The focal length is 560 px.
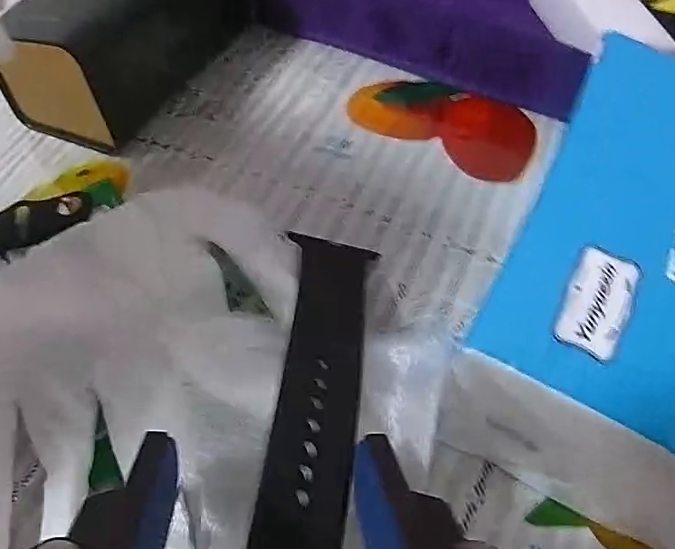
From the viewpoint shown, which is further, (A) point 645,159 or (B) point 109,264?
(B) point 109,264

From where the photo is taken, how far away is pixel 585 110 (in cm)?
15.6

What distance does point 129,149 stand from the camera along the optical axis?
23.3 centimetres

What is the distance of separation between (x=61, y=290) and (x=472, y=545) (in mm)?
145

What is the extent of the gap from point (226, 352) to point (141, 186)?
0.336ft

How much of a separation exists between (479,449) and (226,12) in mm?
229

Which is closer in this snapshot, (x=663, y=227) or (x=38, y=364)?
(x=663, y=227)

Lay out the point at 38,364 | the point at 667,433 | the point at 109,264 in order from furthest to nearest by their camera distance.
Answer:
the point at 109,264 → the point at 38,364 → the point at 667,433

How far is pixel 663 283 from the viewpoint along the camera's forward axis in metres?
0.116

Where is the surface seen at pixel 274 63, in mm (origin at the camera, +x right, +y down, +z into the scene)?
(-29, -104, 260)

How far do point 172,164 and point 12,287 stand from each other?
8.8 cm

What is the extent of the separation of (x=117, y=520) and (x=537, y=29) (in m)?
0.295

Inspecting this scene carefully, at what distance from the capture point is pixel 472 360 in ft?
0.380

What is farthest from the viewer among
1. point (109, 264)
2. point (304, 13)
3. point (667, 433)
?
point (304, 13)

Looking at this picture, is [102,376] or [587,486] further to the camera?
[102,376]

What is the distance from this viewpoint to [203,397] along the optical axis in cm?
14.7

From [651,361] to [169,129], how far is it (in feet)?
0.698

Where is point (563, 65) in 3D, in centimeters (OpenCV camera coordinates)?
(9.8, -8.8, 21.2)

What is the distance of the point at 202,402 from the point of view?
14.6 centimetres

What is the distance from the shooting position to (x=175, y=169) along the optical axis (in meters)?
0.224

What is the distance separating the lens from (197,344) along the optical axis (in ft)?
0.505

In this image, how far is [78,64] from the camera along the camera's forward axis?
0.187 m

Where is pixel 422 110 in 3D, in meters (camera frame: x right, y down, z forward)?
(0.038, -0.072, 0.238)
